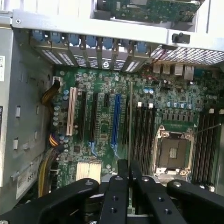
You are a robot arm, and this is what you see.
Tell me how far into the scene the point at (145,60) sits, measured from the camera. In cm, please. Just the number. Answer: 24.9
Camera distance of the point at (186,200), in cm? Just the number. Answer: 9.6
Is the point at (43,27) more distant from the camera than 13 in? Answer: No
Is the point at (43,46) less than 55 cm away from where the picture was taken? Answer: Yes
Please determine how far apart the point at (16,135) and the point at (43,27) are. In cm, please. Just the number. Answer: 12.6
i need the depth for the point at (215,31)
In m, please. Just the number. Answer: 0.370
